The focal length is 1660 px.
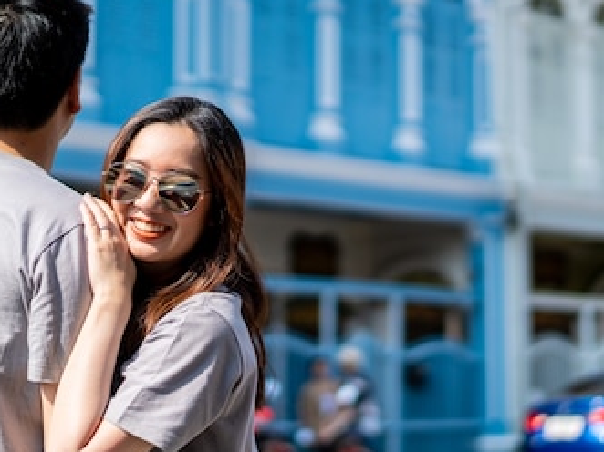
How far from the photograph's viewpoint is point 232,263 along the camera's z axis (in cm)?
280

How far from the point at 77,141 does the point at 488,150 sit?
6.07 m

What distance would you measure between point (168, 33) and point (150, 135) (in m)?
14.9

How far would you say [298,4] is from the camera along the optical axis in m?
18.8

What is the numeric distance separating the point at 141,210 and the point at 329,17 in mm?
16407

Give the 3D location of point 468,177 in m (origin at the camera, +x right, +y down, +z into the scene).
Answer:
(2.00, -0.58, 20.02)

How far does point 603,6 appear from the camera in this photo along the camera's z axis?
22433 mm

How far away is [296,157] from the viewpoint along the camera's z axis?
18.2 m

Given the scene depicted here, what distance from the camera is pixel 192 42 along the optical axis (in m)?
17.7

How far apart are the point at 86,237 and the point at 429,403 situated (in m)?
16.8

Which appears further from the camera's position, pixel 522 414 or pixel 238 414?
pixel 522 414

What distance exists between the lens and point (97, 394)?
2.55 meters

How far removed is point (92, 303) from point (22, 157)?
0.30 metres

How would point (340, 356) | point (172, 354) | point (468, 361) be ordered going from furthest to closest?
point (468, 361)
point (340, 356)
point (172, 354)

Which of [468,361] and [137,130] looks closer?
[137,130]

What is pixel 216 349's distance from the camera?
8.66 ft

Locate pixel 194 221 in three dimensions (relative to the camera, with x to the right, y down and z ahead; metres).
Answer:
(-0.18, -0.01, 2.81)

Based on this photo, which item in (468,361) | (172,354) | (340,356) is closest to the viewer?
(172,354)

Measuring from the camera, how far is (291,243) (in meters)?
20.6

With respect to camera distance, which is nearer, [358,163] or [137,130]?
[137,130]

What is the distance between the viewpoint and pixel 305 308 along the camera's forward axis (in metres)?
18.5

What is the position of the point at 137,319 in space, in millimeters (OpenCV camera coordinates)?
(-270, 154, 2742)

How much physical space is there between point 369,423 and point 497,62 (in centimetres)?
693
